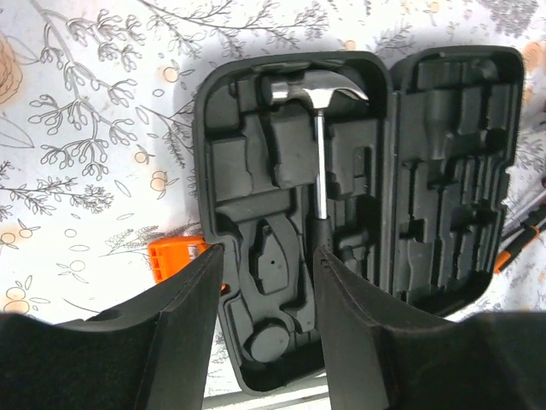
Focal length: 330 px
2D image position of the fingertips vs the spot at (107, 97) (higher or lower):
Lower.
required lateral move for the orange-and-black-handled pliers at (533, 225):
Right.
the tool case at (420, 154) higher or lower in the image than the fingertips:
Higher.
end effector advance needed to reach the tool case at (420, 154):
0.138 m.
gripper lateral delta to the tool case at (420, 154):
Right: 0.130 m.
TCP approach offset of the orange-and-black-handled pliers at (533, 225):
0.159 m.
